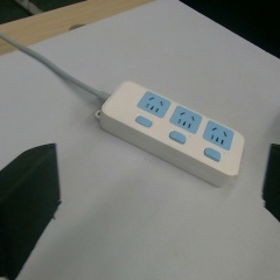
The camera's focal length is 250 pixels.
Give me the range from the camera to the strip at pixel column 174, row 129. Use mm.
Looks like 288 mm.
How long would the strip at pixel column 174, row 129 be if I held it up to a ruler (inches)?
I'd put the strip at pixel column 174, row 129 at 6.6 in.
